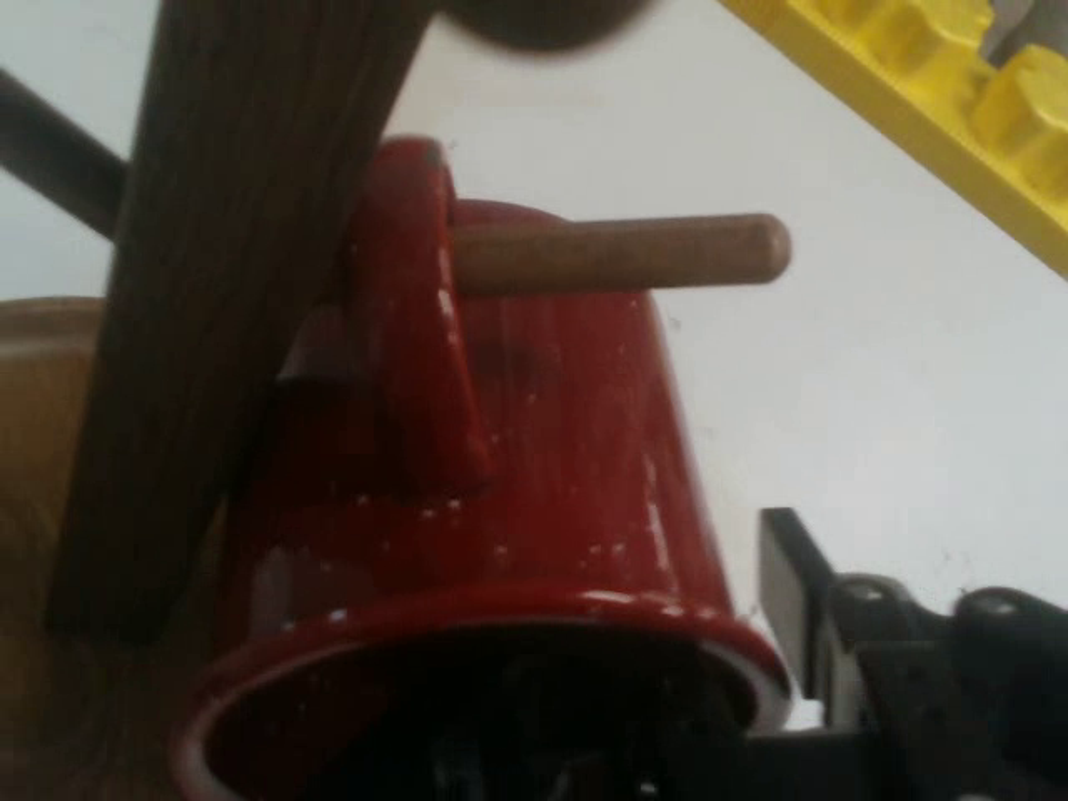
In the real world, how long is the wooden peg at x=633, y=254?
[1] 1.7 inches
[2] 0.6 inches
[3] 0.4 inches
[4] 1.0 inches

1

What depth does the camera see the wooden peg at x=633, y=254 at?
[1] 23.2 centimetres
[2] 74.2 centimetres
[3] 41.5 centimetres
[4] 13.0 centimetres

4

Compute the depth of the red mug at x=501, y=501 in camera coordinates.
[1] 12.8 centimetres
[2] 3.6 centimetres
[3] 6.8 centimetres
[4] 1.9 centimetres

1

